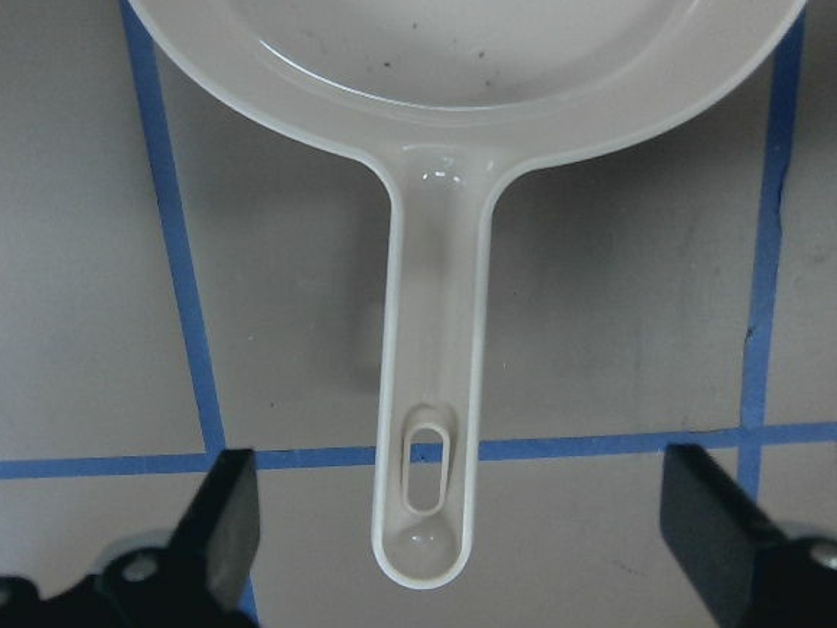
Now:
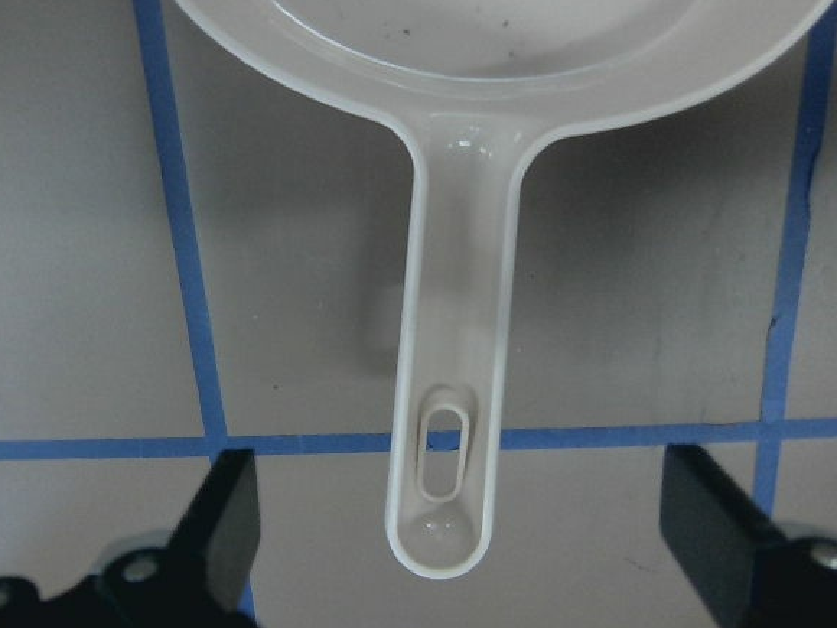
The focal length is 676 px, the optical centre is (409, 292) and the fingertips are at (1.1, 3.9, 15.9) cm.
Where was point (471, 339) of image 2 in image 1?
[449, 360]
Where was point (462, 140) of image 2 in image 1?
[437, 171]
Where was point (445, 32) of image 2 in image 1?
[423, 63]
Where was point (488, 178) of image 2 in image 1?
[462, 206]
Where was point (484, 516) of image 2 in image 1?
[464, 529]
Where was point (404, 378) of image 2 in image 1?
[386, 399]
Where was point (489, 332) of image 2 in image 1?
[466, 354]
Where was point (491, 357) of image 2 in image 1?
[468, 377]
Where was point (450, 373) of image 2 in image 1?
[431, 393]
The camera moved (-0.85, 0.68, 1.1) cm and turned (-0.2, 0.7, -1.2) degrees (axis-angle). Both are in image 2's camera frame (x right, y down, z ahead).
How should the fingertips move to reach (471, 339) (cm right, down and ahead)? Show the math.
Same point in image 1: (449, 360)
Lens distortion: small
With the camera's turn undone = (449, 360) rotated by (0.2, -0.7, 1.2) degrees = (439, 358)
Shift in x = 439 − 471 = -32 px
Pixels from centre = 439 − 409 = 30 px
Depth = (focal length × move right − pixels from centre × move ahead) / shift = (676 × (-0.85) − 30 × 1.1) / (-32) = (-574.6 − 33) / (-32) = -607.6 / (-32) = 19.0 cm
Right of the camera = (x − centre x) × depth / focal length = (471 − 409) × 19.0 / 676 = 1.7 cm
Down from the camera = (y − centre y) × depth / focal length = (339 − 292) × 19.0 / 676 = 1.3 cm
Offset = (right, down, depth) − fingertips = (1.7, 1.3, 19.0) − (1.1, 3.9, 15.9) = (0.6, -2.6, 3.1) cm
Would closing now pinch that exact spot? no
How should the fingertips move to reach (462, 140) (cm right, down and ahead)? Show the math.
Same point in image 1: (437, 171)
Lens distortion: small
With the camera's turn undone = (437, 171) rotated by (0.2, -0.7, 1.2) degrees = (431, 169)
Shift in x = 431 − 462 = -31 px
Pixels from centre = 431 − 409 = 22 px
Depth = (focal length × move right − pixels from centre × move ahead) / shift = (676 × (-0.85) − 22 × 1.1) / (-31) = (-574.6 − 24.2) / (-31) = -598.8 / (-31) = 19.3 cm
Right of the camera = (x − centre x) × depth / focal length = (462 − 409) × 19.3 / 676 = 1.5 cm
Down from the camera = (y − centre y) × depth / focal length = (140 − 292) × 19.3 / 676 = -4.3 cm
Offset = (right, down, depth) − fingertips = (1.5, -4.3, 19.3) − (1.1, 3.9, 15.9) = (0.4, -8.2, 3.4) cm
Would closing now pinch that exact spot? no
